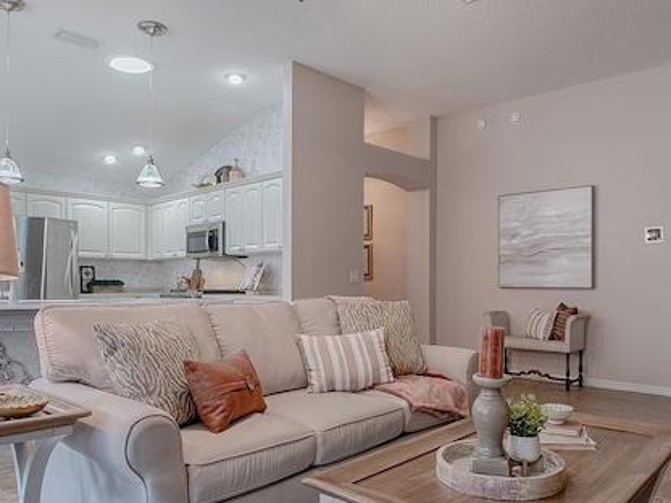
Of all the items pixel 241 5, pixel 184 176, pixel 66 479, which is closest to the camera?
pixel 66 479

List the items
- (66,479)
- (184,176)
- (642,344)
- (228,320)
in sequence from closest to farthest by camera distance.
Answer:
(66,479) → (228,320) → (642,344) → (184,176)

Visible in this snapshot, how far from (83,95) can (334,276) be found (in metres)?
3.06

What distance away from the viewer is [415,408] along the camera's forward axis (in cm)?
260

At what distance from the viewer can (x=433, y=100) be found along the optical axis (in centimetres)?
608

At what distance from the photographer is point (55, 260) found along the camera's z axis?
20.6ft

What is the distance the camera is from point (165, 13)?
4.21 m

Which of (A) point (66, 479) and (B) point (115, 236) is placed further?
(B) point (115, 236)

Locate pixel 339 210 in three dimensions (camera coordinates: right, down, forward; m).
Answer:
(0.04, -0.39, 5.40)

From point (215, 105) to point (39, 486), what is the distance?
487 centimetres

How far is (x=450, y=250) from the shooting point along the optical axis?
260 inches

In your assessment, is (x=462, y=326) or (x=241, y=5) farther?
(x=462, y=326)

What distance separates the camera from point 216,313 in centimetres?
272

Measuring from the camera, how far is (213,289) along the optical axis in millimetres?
6785

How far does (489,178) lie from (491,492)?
17.2 ft

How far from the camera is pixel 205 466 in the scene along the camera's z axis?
172cm

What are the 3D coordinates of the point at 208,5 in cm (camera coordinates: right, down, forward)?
(-91, -176, 410)

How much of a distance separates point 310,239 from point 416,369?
2.26 meters

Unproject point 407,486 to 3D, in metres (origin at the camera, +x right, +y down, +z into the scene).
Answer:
(0.20, 0.67, 1.48)

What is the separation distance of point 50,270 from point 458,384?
512 centimetres

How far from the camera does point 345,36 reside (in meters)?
4.57

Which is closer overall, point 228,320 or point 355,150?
point 228,320

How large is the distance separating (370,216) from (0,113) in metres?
4.40
